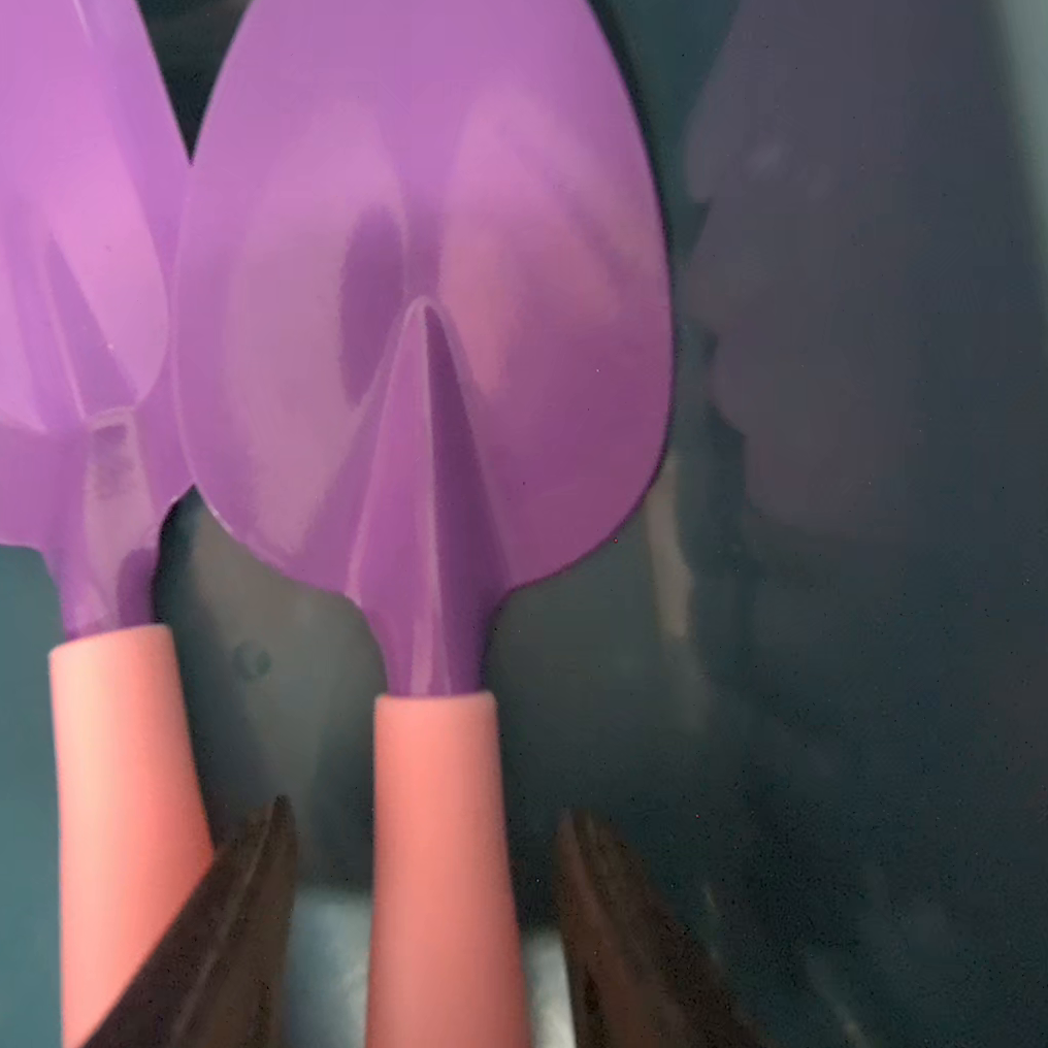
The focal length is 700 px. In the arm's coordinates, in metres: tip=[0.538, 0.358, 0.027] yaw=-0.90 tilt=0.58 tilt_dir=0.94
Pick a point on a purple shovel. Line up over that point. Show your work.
Purple shovel: at (427, 300)
Spot straight below the gripper: (426, 837)
Error right in the picture: about 0.000 m
Error up in the picture: about 0.069 m
Picture right, in the arm's axes = (cos(yaw), sin(yaw)) = (cos(-0.90), sin(-0.90)) = (0.622, -0.783)
Picture up, in the arm's axes = (-sin(yaw), cos(yaw)) = (0.783, 0.622)
Move = error right * picture right + error up * picture up = 0.000 * (0.622, -0.783) + 0.069 * (0.783, 0.622) = (0.054, 0.043) m
Goal = tip + move = (0.538, 0.358) + (0.054, 0.043) = (0.592, 0.401) m
Length of the move = sqrt(0.054^2 + 0.043^2) = 0.069 m
Lined up already (within 0.02 m)? 0.069 >= 0.02, so no
